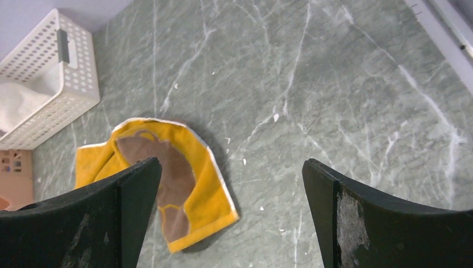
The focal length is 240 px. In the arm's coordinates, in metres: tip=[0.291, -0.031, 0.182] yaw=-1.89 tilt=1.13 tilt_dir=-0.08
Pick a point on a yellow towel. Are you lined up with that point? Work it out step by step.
Yellow towel: pixel (197, 212)
Spot straight below the gripper: (298, 173)
Error right in the image ≈ -0.135 m
Error up in the image ≈ -0.052 m
Image right, in the arm's axes = (cos(yaw), sin(yaw)) = (cos(-1.89), sin(-1.89)) = (-0.314, -0.949)
Image up, in the arm's axes = (-sin(yaw), cos(yaw)) = (0.949, -0.314)
Move = error right × image right + error up × image up = -0.135 × (-0.314, -0.949) + (-0.052) × (0.949, -0.314) = (-0.007, 0.144) m
Goal = tip + move = (0.291, -0.031) + (-0.007, 0.144) = (0.284, 0.113) m
Distance to move = √((-0.007)² + 0.144²) = 0.144 m
Lined up (within 0.02 m)? 0.144 ≥ 0.02, so no
